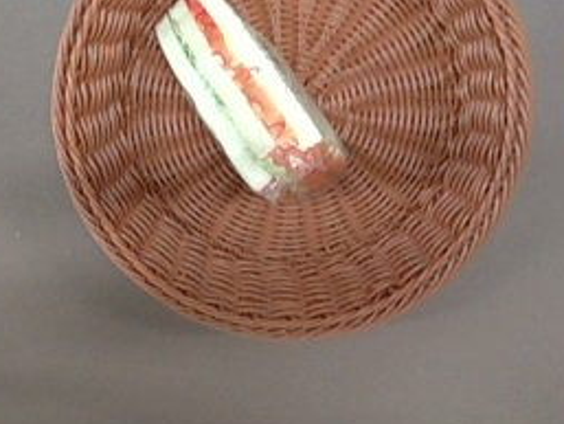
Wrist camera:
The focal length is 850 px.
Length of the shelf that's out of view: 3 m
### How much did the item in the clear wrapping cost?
I can't tell its price from the photo.

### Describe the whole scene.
A round, reddish-brown wicker basket sits on a plain grey surface, seen from above. Inside it is what looks like a wrapped sandwich with white, green and red-orange layers. The top of the basket and the tip of the wrapped item are cut off by the edge of the photo.

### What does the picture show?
It shows a wrapped, sandwich-like item lying in a round woven basket on a grey surface.

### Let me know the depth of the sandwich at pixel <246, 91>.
Estimated at 473 mm.

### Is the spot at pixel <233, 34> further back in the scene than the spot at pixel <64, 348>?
No.

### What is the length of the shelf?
3 m

